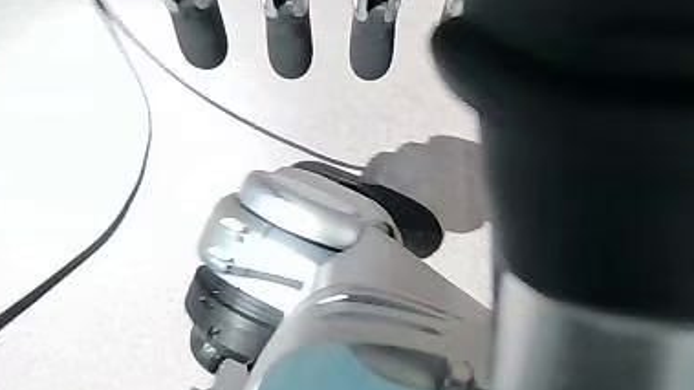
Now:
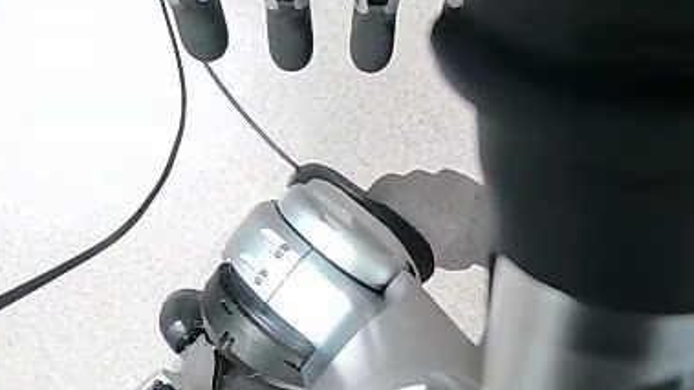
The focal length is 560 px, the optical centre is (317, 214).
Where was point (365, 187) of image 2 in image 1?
[361, 173]
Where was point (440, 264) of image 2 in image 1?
[446, 230]
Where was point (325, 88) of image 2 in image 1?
[294, 86]
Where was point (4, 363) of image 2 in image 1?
out of view
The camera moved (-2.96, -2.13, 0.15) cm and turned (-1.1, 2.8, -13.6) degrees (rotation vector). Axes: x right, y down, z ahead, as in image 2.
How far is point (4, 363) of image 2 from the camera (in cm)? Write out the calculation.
In image 1: out of view, so can't triangulate
Depth: about 70.7 cm
